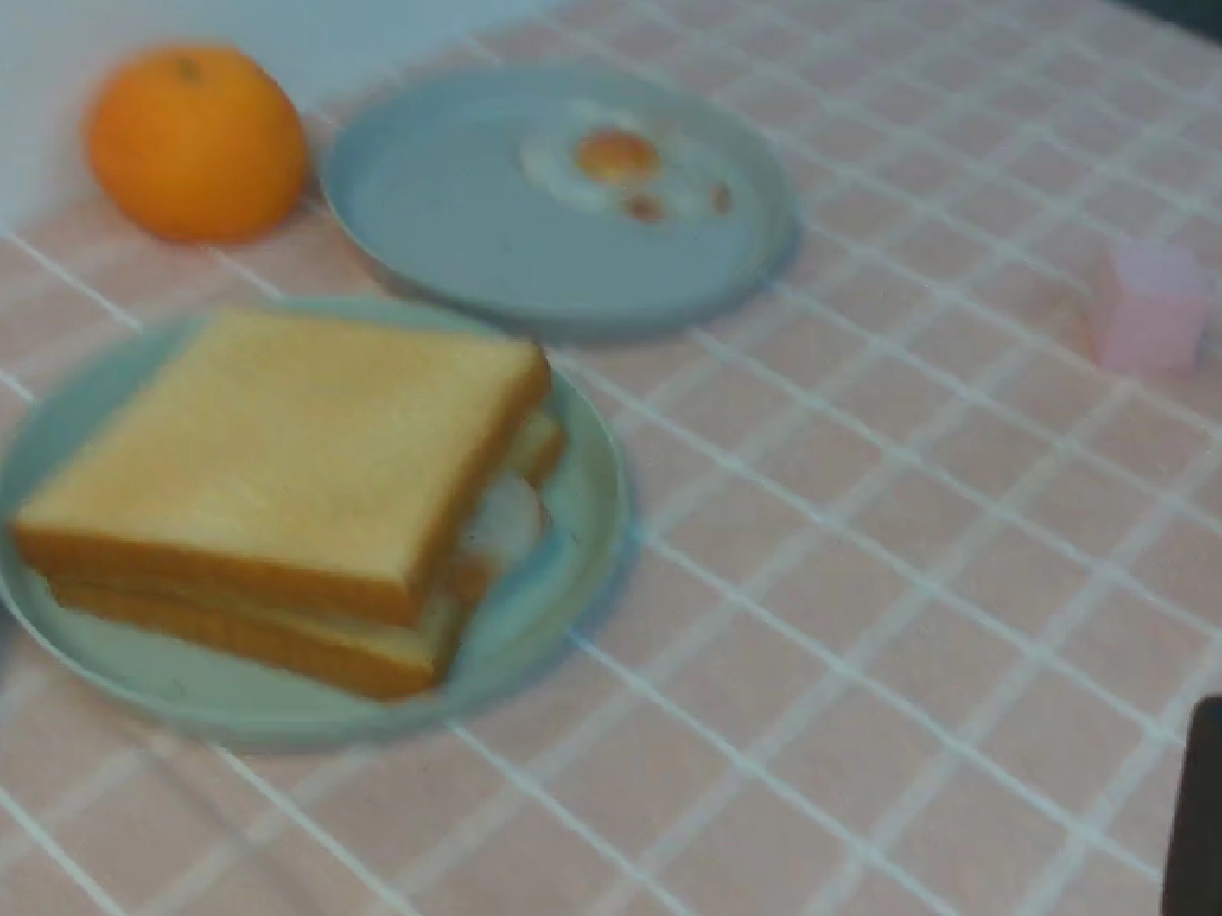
If you slide a sheet of paper down over the printed photo from its top edge, which of the orange near (194, 130) or the pink cube near (1146, 308) gets hidden first?
the orange
Cropping away the half of the image without the orange near (194, 130), which half would be kept, right or left?
left
Which direction, left or right from the camera's perspective, does the pink cube near (1146, 308) travel if someone pushes it directly toward the orange near (194, 130)?
left
Viewing this photo on a small screen that starts at the top and scrolls down, which of the orange near (194, 130) or the pink cube near (1146, 308) comes into view first?
the orange
